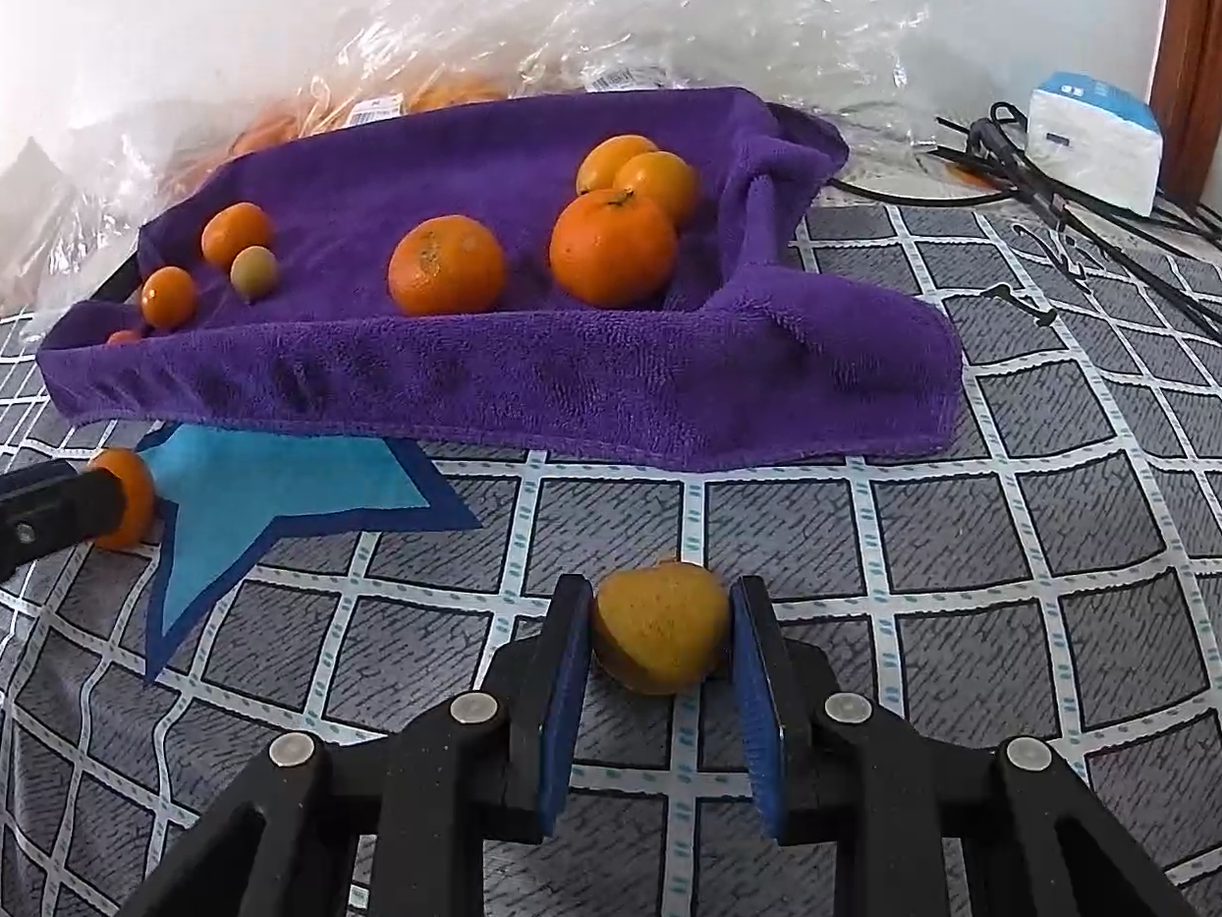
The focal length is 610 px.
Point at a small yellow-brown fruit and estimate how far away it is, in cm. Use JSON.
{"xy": [659, 629], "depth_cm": 10.3}
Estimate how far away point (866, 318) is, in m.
0.142
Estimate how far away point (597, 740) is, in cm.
11.0
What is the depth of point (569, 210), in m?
0.185
